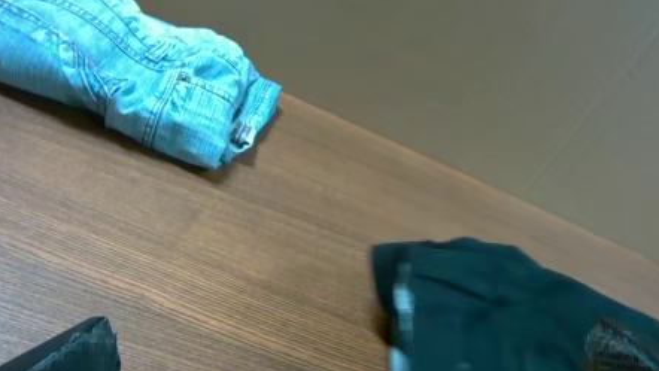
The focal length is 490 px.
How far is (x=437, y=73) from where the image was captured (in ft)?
1.877

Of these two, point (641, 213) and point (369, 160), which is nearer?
point (369, 160)

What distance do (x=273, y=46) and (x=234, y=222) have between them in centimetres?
28.6

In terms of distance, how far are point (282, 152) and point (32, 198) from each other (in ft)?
0.749

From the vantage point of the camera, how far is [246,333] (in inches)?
11.90

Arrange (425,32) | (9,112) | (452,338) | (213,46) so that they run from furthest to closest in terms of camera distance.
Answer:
1. (425,32)
2. (213,46)
3. (9,112)
4. (452,338)

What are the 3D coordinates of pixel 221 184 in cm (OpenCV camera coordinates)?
(-8.9, -0.2, 41.0)

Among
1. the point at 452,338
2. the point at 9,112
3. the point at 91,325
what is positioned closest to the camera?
the point at 91,325

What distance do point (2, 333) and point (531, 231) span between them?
0.524 m

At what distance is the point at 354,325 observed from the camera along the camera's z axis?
0.341m

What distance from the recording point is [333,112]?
61.9 cm

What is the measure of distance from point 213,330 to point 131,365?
0.050 metres

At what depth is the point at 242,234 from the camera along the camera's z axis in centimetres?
37.1

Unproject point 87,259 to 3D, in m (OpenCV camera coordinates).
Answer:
(-0.145, 0.045, 0.299)

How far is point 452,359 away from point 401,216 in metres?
0.182

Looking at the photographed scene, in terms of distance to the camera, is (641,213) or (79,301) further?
(641,213)

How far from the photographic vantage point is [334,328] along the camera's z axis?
1.089 feet

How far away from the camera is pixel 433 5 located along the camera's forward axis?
0.532 metres

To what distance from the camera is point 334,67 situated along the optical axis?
1.929 feet

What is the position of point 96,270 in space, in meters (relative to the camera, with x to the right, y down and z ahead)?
(-0.138, 0.050, 0.296)

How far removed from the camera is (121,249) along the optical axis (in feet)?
1.035

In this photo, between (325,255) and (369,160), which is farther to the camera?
(369,160)

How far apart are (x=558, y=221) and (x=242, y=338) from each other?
497mm
